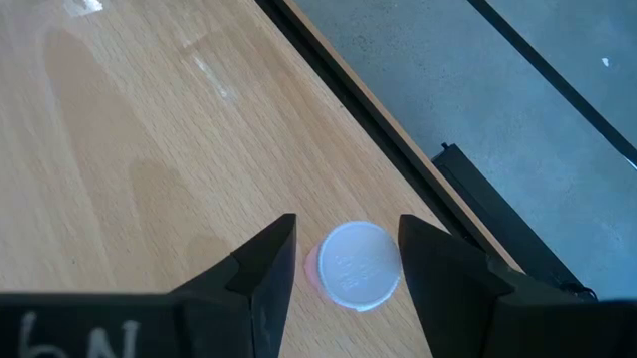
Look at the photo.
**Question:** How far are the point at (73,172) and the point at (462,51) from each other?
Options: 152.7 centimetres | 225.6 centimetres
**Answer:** 152.7 centimetres

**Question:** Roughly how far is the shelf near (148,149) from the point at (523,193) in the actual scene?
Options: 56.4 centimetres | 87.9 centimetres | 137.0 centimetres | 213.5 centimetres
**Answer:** 137.0 centimetres

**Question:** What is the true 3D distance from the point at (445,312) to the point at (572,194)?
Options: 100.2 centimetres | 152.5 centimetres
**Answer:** 152.5 centimetres

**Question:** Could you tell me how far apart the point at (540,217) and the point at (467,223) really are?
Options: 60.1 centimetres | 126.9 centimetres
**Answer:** 126.9 centimetres

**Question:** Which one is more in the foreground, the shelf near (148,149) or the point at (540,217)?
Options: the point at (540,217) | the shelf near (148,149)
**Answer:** the shelf near (148,149)

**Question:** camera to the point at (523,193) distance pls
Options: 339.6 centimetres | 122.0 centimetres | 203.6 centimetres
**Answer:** 122.0 centimetres

